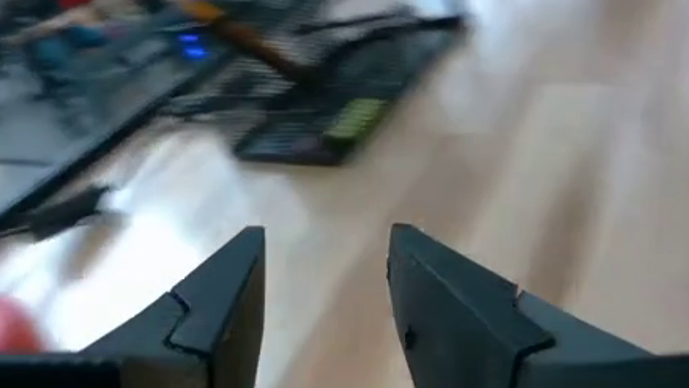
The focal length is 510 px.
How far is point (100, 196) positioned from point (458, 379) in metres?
0.333

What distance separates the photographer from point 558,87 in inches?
11.92

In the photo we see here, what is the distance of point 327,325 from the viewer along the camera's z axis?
0.708 feet

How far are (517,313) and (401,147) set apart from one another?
239mm

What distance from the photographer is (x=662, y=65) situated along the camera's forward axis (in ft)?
0.939

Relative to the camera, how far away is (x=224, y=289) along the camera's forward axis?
0.074 m

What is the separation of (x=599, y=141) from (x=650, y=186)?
40 millimetres

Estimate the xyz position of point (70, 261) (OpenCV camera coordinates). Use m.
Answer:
(-0.185, 0.046, 0.329)

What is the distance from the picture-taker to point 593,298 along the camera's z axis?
188 mm

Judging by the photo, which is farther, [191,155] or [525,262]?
[191,155]

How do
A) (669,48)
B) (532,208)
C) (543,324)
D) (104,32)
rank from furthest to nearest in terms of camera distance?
(104,32)
(669,48)
(532,208)
(543,324)

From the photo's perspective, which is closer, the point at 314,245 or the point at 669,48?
the point at 314,245

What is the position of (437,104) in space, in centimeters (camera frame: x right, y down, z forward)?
(5.9, -5.8, 33.6)

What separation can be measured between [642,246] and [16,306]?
296 mm

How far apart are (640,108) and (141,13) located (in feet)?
12.546

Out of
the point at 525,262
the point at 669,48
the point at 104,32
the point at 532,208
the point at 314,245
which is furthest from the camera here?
the point at 104,32

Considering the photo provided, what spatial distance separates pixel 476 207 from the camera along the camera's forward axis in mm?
246

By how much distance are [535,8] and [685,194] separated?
24.5cm

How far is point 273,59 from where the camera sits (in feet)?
1.163

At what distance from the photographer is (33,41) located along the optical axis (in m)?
3.051

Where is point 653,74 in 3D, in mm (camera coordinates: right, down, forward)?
(161, -63, 282)

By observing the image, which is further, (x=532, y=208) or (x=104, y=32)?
(x=104, y=32)

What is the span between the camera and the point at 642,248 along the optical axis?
199 mm
